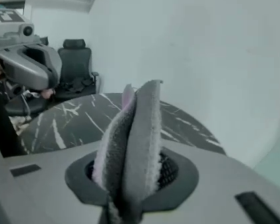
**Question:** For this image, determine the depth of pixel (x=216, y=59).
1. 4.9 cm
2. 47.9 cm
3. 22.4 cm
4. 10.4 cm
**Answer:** 2

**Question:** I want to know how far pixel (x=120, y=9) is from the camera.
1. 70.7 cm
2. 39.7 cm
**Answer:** 1

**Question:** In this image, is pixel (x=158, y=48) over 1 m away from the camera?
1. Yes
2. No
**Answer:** 2

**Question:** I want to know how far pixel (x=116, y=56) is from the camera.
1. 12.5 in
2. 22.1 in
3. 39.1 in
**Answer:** 3

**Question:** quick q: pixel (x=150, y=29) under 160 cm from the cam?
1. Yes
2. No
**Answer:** 1

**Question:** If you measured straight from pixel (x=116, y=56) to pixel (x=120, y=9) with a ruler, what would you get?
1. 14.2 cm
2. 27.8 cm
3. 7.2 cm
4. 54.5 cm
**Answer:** 4

